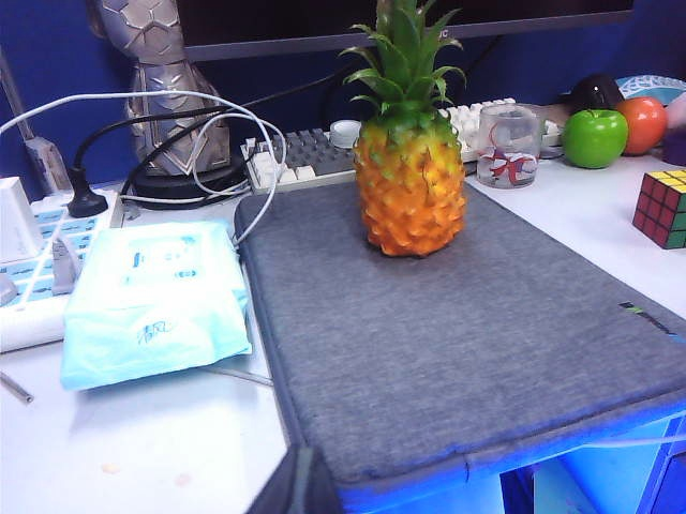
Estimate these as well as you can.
Question: Do we move right or left to line up with the wipes pack?
A: left
B: right
Answer: A

Question: How far forward along the tool axis does the wipes pack sit relative to the gripper's fingertips?
A: 21.5 cm
B: 10.8 cm
Answer: A

